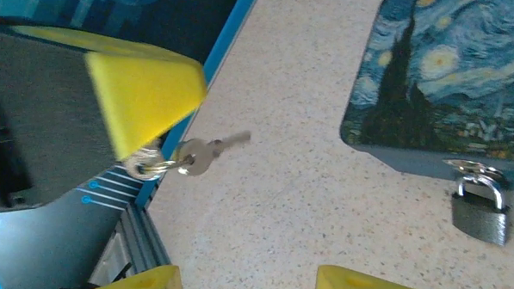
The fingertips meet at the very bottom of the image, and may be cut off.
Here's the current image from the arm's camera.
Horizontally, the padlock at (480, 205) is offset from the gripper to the right.
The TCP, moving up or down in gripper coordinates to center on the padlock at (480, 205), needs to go 4 cm down.
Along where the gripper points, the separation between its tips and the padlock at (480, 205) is 10 cm.
